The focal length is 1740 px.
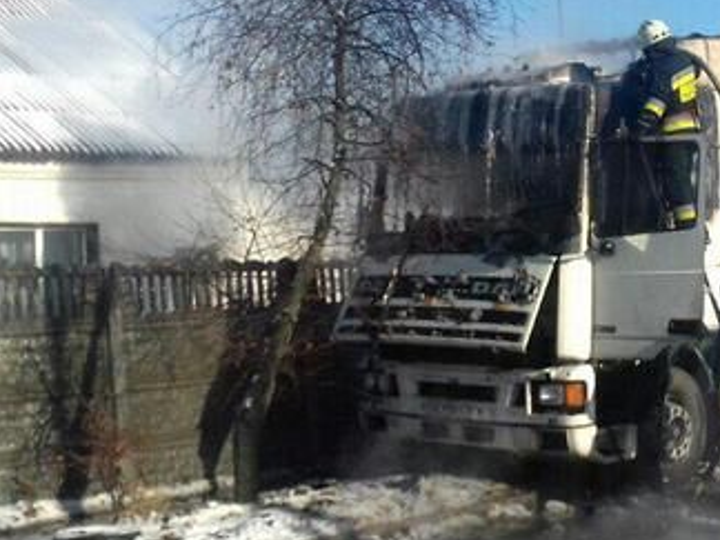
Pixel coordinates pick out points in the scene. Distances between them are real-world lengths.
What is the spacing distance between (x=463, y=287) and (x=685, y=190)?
60.6 inches

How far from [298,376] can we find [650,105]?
11.2 ft

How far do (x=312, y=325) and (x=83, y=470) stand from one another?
1.91m

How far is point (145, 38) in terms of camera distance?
1688 centimetres

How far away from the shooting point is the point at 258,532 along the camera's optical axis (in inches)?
420

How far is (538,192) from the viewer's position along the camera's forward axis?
1110 cm

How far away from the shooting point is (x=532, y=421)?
35.6 ft

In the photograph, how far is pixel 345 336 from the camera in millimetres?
11733

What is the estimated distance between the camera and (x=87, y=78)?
17073mm

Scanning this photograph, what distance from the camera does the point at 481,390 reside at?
11076mm

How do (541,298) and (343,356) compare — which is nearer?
(541,298)

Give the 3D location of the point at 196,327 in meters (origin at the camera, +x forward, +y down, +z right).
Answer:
(12.33, 0.40, -1.12)

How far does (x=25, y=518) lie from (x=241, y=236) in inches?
109

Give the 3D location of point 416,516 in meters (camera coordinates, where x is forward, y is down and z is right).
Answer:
(11.22, 1.58, 0.36)

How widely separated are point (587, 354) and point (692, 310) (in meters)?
0.73

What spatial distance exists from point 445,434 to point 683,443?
1.57 m

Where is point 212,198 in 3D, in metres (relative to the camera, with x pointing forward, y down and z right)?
(13.83, -0.56, -1.14)

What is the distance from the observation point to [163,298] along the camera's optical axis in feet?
40.1

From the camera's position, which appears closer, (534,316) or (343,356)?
(534,316)

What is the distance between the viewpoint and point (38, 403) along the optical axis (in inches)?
455
